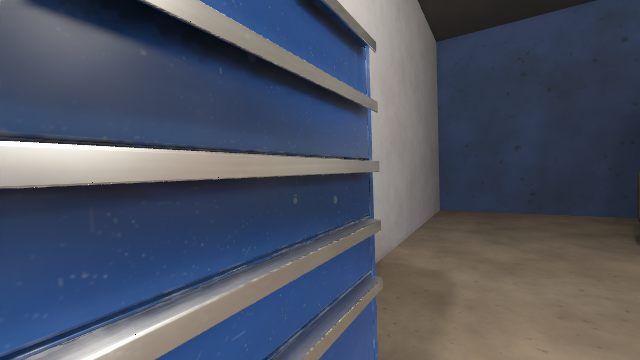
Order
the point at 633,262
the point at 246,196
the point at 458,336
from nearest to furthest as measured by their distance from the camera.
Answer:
1. the point at 246,196
2. the point at 458,336
3. the point at 633,262

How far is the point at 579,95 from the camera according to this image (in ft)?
11.168

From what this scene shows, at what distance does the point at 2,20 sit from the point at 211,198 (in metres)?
0.177

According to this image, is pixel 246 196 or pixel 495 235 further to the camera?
pixel 495 235

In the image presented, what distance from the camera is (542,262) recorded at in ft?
6.051

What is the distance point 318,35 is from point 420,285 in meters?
1.485

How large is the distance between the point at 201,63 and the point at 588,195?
15.277 feet

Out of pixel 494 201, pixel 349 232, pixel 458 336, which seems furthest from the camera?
pixel 494 201

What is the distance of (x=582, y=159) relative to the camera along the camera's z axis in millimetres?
3414

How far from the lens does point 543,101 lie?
11.776 feet

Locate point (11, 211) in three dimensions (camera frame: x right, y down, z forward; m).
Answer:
(-0.180, 0.018, 0.161)

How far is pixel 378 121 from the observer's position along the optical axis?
2.018m

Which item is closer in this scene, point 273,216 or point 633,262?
point 273,216

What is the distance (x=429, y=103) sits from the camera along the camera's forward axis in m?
3.707

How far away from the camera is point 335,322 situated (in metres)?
0.424

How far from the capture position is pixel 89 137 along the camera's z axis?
19.2 centimetres

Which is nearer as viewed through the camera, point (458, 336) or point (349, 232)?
point (349, 232)

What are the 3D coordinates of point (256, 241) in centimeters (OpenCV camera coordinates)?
(-7.6, 7.3, 32.7)

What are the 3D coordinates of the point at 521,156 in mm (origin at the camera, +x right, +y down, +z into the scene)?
(2738, -319, 3736)

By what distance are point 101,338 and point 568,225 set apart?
393.6cm

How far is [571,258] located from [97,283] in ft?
8.522

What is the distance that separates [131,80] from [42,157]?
9.5 centimetres

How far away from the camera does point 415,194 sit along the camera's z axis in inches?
116.50
